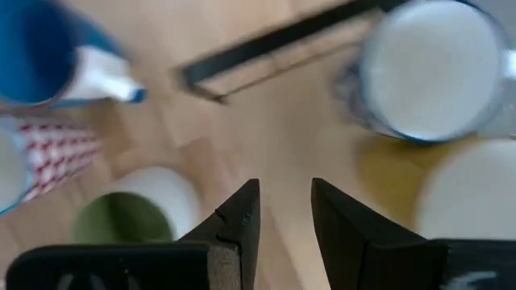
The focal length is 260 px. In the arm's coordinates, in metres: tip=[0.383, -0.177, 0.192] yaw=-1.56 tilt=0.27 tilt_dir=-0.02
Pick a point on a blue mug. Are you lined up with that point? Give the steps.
Blue mug: at (65, 67)
Spot straight below the gripper: (272, 151)
Offset right in the image ≈ -0.209 m
Offset up in the image ≈ 0.085 m
Image right, in the arm's axes = (cos(yaw), sin(yaw)) = (cos(-1.56), sin(-1.56)) = (0.011, -1.000)
Image up, in the arm's axes = (-sin(yaw), cos(yaw)) = (1.000, 0.011)
Move = offset right · image right + offset up · image up = -0.209 · (0.011, -1.000) + 0.085 · (1.000, 0.011) = (0.083, 0.210) m
New position = tip + move = (0.383, -0.177) + (0.083, 0.210) = (0.466, 0.033) m
Distance to move = √(0.083² + 0.210²) = 0.226 m
Lined up (within 0.02 m)? 0.226 ≥ 0.02, so no
